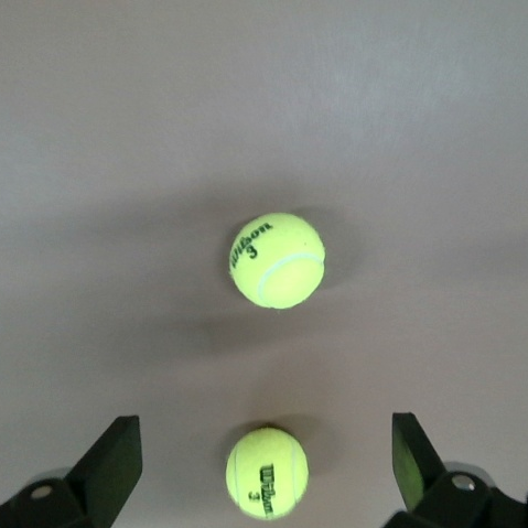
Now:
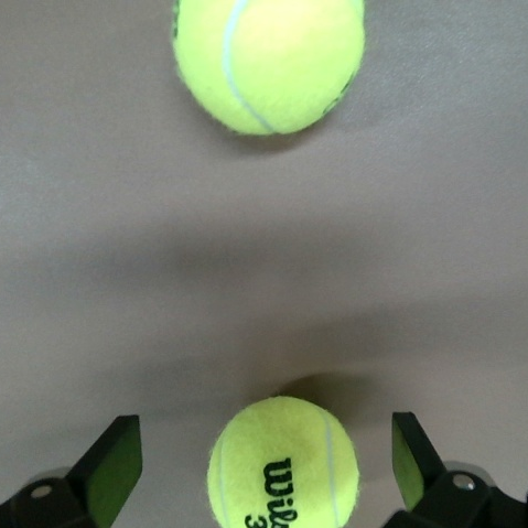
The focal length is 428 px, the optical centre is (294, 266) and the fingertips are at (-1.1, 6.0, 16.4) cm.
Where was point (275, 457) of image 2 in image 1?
[265, 463]
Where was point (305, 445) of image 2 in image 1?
[281, 458]
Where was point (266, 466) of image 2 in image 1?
[260, 468]
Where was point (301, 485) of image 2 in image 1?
[278, 479]
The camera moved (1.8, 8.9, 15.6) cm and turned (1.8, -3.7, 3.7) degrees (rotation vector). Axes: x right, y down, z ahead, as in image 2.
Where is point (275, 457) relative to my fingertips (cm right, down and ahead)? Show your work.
Same point in image 1: (265, 463)
Lens distortion: small
Corrected for the turn = (265, 463) rotated by (-1.8, 3.7, -3.7) degrees = (306, 480)
Parallax in x = 306 - 275 = 31 px
Pixels from centre = 306 - 294 = 12 px
Depth = (focal length × move right - pixels from centre × move ahead) / parallax = (428 × 1.8 - 12 × 15.6) / 31 = (770.4 - 187.2) / 31 = 583.2 / 31 = 18.8 cm
Right of the camera = (x - centre x) × depth / focal length = (275 - 294) × 18.8 / 428 = -0.8 cm
Down from the camera = (y - centre y) × depth / focal length = (457 - 266) × 18.8 / 428 = 8.4 cm
Offset = (right, down, depth) - fingertips = (-0.8, 8.4, 18.8) - (-1.1, 6.0, 16.4) = (0.3, 2.4, 2.4) cm
Is that point where the fingertips would close? no
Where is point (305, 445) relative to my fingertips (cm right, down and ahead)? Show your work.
Same point in image 1: (281, 458)
Lens distortion: small, but the parallax is too slight for a reliable depth
Estimated depth ≈ 18.2 cm
Right of the camera = (x - centre x) × depth / focal length = (305 - 294) × 18.2 / 428 = 0.5 cm
Down from the camera = (y - centre y) × depth / focal length = (445 - 266) × 18.2 / 428 = 7.6 cm
Offset = (right, down, depth) - fingertips = (0.5, 7.6, 18.2) - (-1.1, 6.0, 16.4) = (1.6, 1.6, 1.8) cm
Is that point where the fingertips would close? no
